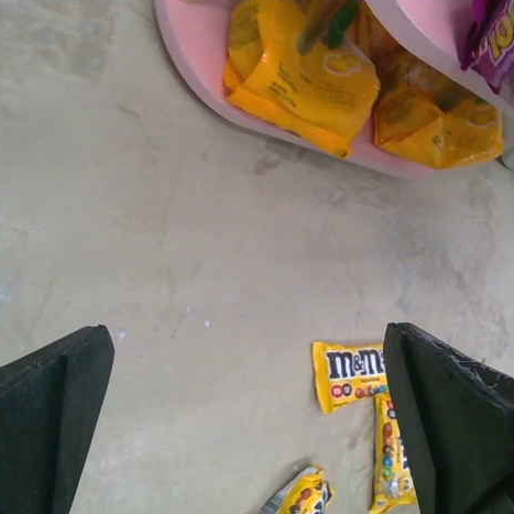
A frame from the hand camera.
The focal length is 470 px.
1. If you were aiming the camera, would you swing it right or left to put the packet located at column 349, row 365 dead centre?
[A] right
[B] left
[A] right
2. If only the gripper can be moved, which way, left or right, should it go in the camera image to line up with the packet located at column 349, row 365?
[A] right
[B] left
[A] right
